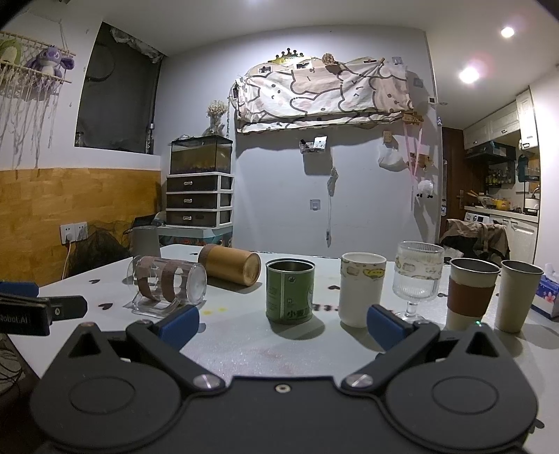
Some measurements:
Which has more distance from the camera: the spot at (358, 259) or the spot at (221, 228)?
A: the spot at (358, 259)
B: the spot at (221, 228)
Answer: B
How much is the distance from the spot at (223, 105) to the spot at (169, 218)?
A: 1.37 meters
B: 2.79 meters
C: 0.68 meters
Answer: C
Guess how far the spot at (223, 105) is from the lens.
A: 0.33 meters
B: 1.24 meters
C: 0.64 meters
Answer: B
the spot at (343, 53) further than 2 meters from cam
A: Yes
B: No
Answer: B
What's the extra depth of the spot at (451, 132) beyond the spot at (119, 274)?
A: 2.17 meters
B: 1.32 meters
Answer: A
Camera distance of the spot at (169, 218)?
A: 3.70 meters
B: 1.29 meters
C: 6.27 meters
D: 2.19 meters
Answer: B
